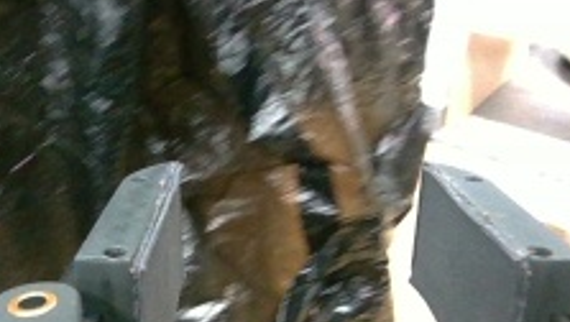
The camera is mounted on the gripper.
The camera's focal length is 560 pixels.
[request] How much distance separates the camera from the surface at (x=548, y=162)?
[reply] It's about 1.581 metres away.
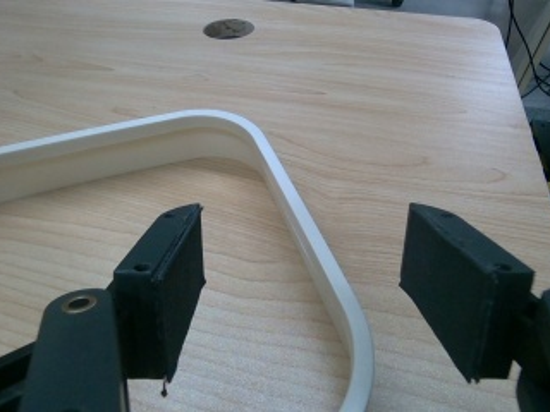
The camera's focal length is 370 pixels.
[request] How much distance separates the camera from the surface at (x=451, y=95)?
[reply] It's about 0.270 metres away.
